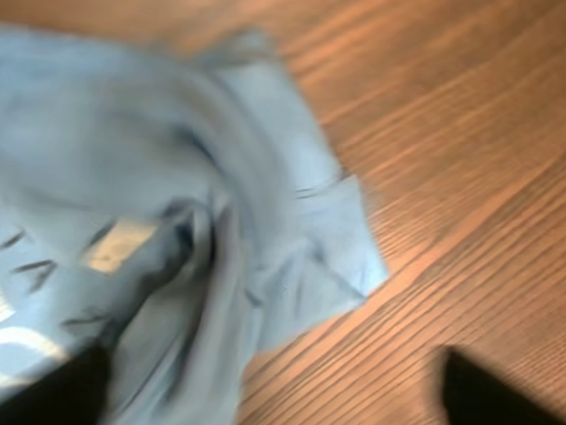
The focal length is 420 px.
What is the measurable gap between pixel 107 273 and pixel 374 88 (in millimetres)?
160

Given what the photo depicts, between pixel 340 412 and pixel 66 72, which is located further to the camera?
pixel 340 412

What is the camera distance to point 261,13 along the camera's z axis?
0.639ft

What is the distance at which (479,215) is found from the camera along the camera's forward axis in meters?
0.244

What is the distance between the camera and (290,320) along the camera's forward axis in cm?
24.6

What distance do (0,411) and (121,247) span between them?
0.467 feet

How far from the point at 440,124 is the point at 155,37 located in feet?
0.494

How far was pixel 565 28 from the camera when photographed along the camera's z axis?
0.218 metres

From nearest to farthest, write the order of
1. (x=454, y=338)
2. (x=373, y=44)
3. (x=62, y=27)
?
1. (x=62, y=27)
2. (x=373, y=44)
3. (x=454, y=338)

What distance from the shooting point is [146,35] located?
7.48 inches

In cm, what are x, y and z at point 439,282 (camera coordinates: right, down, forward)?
(9.5, 4.2, 25.4)

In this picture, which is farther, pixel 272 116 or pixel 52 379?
pixel 272 116

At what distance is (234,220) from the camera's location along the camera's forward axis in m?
0.214

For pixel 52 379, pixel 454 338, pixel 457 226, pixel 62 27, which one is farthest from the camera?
pixel 454 338

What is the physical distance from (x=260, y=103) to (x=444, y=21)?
0.101 meters

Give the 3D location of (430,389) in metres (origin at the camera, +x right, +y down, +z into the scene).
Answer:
(0.098, 0.118, 0.278)

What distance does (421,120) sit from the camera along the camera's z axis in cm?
22.2

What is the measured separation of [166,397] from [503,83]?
0.247m

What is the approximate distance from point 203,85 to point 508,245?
20.0 centimetres

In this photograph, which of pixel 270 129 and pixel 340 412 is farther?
pixel 340 412

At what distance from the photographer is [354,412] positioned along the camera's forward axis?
0.899ft

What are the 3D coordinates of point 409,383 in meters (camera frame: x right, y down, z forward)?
(0.083, 0.112, 0.273)

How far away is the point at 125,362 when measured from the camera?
21.3 centimetres
